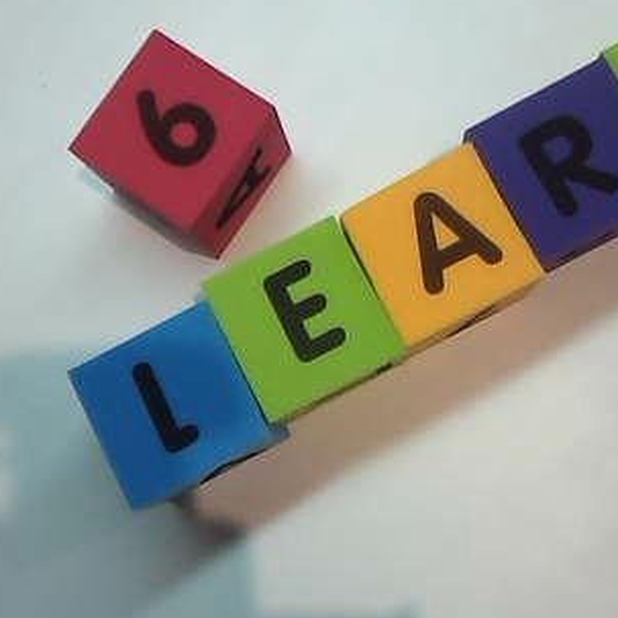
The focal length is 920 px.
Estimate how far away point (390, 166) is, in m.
0.35
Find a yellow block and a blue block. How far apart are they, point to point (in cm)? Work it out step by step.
Yellow block: pixel (441, 247), depth ≈ 29.3 cm
Blue block: pixel (170, 402), depth ≈ 29.4 cm
Gap in the image plane ≈ 9.9 cm
Depth gap = 29.4 - 29.3 = 0.1 cm
Distance = √(gap in the image plane² + depth gap²) = √(9.9² + 0.1²) = 9.9 cm
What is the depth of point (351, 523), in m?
0.33
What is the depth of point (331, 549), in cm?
33.4
